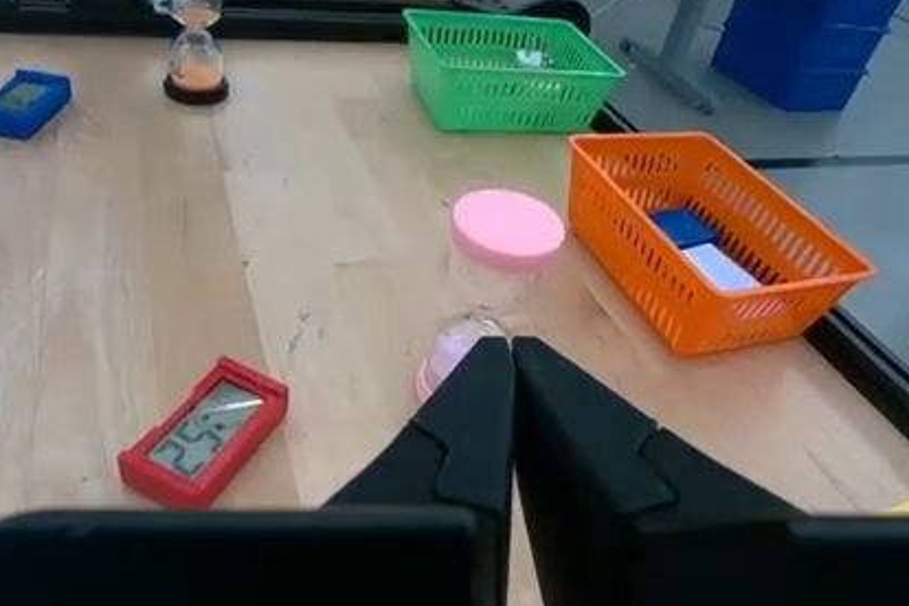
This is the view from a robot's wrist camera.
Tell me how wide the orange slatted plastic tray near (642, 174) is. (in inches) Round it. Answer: The true width of the orange slatted plastic tray near (642, 174) is 6 in.
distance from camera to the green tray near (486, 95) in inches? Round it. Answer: The green tray near (486, 95) sits 20 in from the camera.
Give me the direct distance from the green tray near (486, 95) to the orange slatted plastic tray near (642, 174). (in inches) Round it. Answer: The 3D distance between the green tray near (486, 95) and the orange slatted plastic tray near (642, 174) comes to 5 in.
